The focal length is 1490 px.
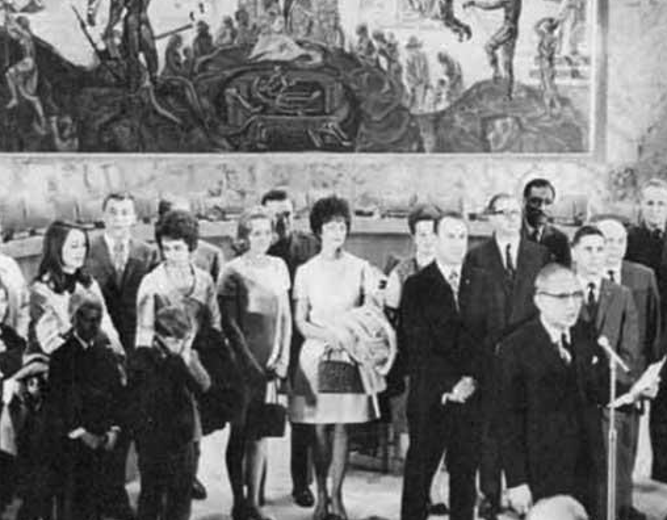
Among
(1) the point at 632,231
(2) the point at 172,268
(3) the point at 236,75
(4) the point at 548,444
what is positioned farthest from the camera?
(3) the point at 236,75

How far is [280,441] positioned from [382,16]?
23.0 feet

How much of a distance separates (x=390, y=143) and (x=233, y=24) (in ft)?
7.24

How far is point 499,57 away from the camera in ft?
55.4

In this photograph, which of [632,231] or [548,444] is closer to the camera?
[548,444]

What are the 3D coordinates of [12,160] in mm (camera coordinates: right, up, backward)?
(-3421, 1057, -16059)

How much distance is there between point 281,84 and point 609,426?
31.3 feet

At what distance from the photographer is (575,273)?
803cm

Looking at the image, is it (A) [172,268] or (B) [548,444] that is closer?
(B) [548,444]

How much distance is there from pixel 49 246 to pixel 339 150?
8937 mm

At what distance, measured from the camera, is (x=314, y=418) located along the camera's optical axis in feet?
28.3

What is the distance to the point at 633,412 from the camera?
8191 mm

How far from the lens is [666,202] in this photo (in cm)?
972

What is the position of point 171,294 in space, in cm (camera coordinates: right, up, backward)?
(-88, -19, -817)

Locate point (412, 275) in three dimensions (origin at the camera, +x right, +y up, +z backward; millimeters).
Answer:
(431, -82, -8092)

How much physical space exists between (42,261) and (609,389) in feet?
10.2

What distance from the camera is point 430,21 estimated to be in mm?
16789

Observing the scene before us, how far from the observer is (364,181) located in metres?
16.8

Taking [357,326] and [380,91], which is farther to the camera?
[380,91]

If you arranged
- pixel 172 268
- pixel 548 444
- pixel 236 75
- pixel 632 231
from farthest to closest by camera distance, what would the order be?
pixel 236 75 → pixel 632 231 → pixel 172 268 → pixel 548 444

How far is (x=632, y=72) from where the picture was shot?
55.7 feet

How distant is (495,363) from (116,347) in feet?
6.84

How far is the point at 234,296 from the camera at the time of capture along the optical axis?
345 inches
